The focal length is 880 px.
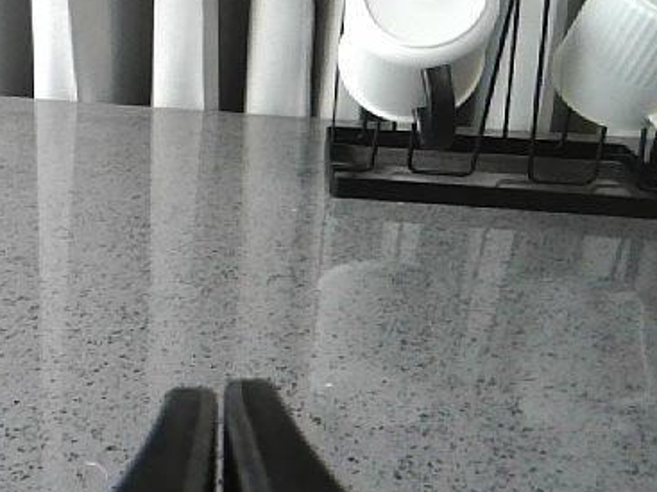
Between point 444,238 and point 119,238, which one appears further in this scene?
point 444,238

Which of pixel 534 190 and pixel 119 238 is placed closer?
pixel 119 238

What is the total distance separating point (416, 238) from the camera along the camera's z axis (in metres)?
0.519

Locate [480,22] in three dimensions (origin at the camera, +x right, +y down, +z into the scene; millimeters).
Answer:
(84, -125, 498)

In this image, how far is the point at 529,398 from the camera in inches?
14.36

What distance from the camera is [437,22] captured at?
49.8 centimetres

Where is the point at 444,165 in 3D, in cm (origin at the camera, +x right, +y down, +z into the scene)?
(8.4, -5.9, 65.1)

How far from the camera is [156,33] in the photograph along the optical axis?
747mm

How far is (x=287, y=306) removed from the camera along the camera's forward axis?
1.386 ft

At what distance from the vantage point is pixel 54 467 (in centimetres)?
29.4

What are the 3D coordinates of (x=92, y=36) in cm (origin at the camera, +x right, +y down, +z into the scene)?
(-20.5, -18.2, 74.3)

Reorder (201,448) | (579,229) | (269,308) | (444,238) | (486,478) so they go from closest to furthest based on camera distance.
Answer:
(201,448)
(486,478)
(269,308)
(444,238)
(579,229)

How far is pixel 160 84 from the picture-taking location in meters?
0.763

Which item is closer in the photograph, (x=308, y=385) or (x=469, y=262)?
(x=308, y=385)

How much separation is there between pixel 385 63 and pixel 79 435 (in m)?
0.291

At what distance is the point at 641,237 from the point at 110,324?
330 mm

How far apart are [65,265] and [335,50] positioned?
0.386 m

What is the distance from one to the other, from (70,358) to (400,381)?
137 millimetres

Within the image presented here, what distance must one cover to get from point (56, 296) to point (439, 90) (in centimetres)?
24.4

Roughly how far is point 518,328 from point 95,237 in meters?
0.229

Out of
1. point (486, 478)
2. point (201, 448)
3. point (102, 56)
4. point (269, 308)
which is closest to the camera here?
point (201, 448)

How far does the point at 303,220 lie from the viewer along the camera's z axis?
1.744ft

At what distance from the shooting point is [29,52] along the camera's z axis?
783mm
